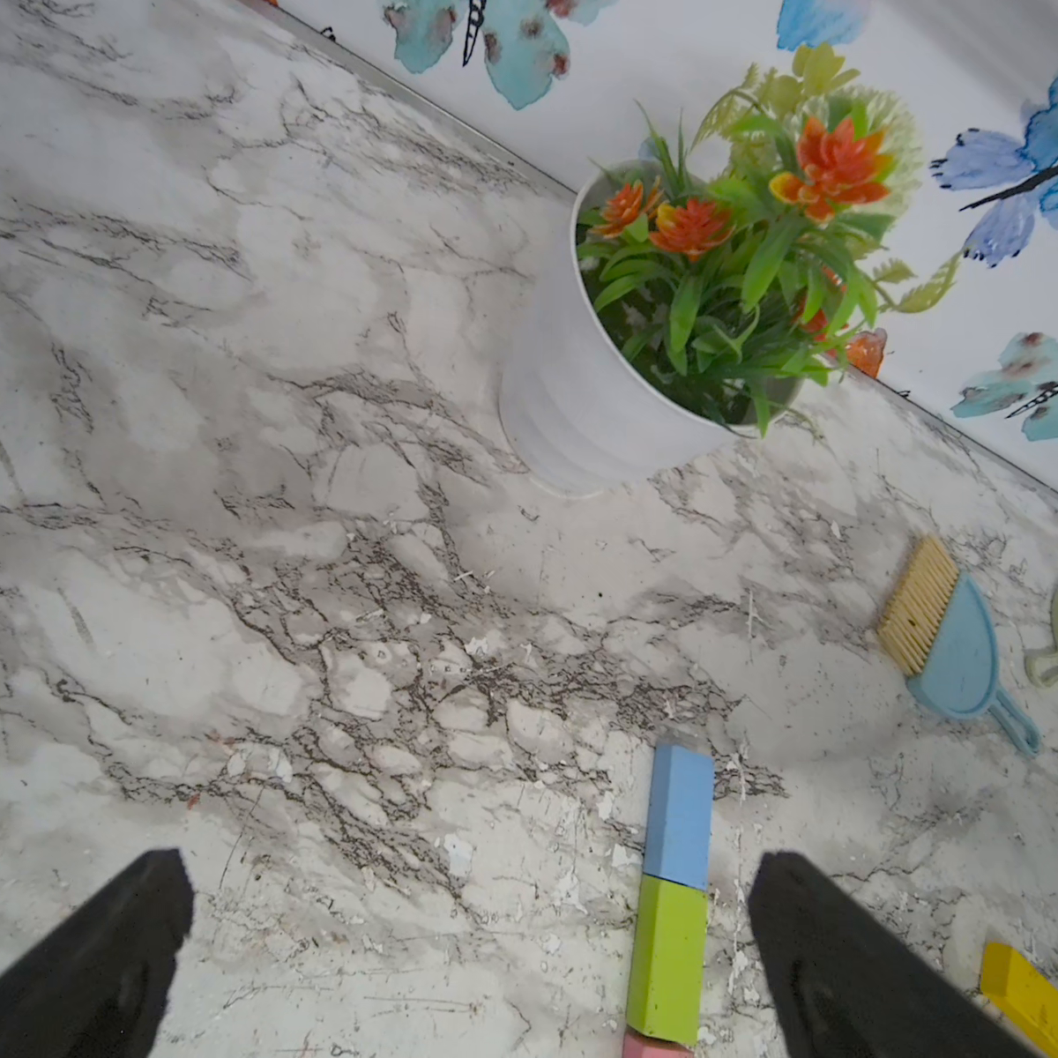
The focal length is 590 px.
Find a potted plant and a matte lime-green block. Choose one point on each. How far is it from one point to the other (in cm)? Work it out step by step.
Potted plant: pixel (707, 292), depth ≈ 21.7 cm
Matte lime-green block: pixel (666, 982), depth ≈ 27.2 cm
Gap in the image plane ≈ 27.5 cm
Depth gap = 27.2 − 21.7 = 5.5 cm
Total distance = √(gap in the image plane² + depth gap²) = √(27.5² + 5.5²) = 28.0 cm
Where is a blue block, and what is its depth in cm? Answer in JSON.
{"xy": [683, 773], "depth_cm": 30.6}
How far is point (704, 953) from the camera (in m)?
0.299
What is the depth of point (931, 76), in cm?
34.7
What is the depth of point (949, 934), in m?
0.358
